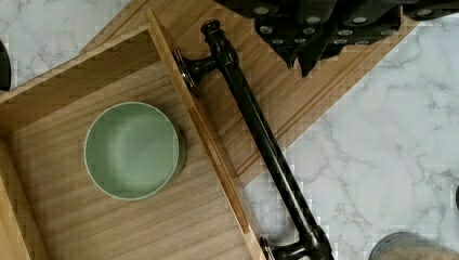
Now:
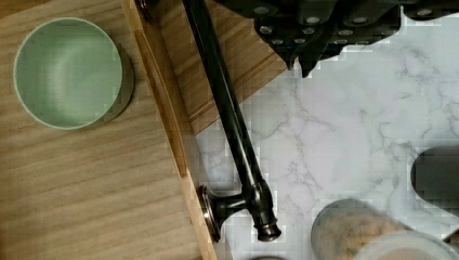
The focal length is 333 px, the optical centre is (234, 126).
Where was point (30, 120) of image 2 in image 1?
[97, 193]
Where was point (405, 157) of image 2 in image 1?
[448, 185]
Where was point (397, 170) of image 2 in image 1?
[442, 199]
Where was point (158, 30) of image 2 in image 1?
[201, 98]
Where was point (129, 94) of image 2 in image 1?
[183, 160]
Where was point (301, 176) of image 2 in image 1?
[350, 215]
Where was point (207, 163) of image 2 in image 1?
[258, 213]
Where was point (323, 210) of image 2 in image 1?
[376, 246]
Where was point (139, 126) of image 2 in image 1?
[193, 186]
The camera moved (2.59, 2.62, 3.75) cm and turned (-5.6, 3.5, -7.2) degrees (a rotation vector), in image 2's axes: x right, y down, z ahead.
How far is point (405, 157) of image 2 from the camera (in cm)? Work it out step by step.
Same point in image 1: (448, 185)
Lens distortion: small
With the camera's turn undone = (448, 185) rotated by (5.6, -3.5, 7.2) degrees = (411, 174)
Disparity in y = 174 - 157 = 17 px
Pixels from centre = 174 - 126 = 48 px
Depth = (focal length × move down - pixels from centre × move ahead) / disparity = (333 × 2.62 - 48 × 3.75) / 17 = (872.46 - 180) / 17 = 692.46 / 17 = 40.7 cm
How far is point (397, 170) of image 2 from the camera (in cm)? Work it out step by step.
Same point in image 1: (442, 199)
Lens distortion: small
With the camera's turn undone = (442, 199) rotated by (5.6, -3.5, 7.2) degrees = (403, 186)
Disparity in y = 186 - 170 = 16 px
Pixels from centre = 186 - 126 = 60 px
Depth = (focal length × move down - pixels from centre × move ahead) / disparity = (333 × 2.62 - 60 × 3.75) / 16 = (872.46 - 225) / 16 = 647.46 / 16 = 40.5 cm
